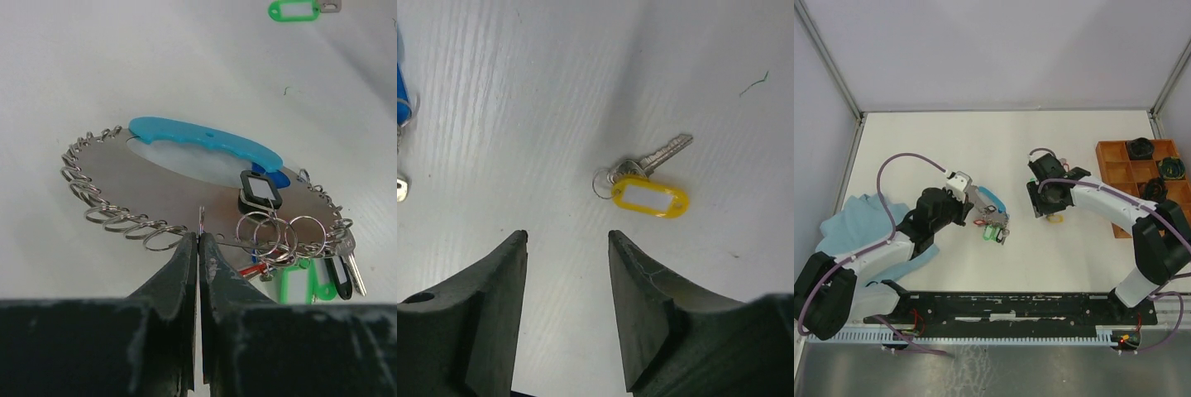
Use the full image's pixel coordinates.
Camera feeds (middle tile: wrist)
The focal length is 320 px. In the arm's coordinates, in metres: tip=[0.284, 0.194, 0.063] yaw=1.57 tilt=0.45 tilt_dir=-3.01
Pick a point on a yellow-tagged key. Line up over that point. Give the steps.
Yellow-tagged key: at (648, 198)
Going straight down, the gripper lands at: (574, 187)
Error right in the image ≈ 0.047 m
Error up in the image ≈ -0.007 m
Image right, in the arm's axes = (cos(yaw), sin(yaw)) = (cos(1.57), sin(1.57)) = (0.001, 1.000)
Image up, in the arm's axes = (-sin(yaw), cos(yaw)) = (-1.000, 0.001)
Move = error right * image right + error up * image up = 0.047 * (0.001, 1.000) + (-0.007) * (-1.000, 0.001) = (0.007, 0.047) m
New position = tip + move = (0.284, 0.194) + (0.007, 0.047) = (0.291, 0.241) m
Length of the move = sqrt(0.007^2 + 0.047^2) = 0.048 m
Lined up to begin with (within 0.02 m)? 0.048 >= 0.02, so no
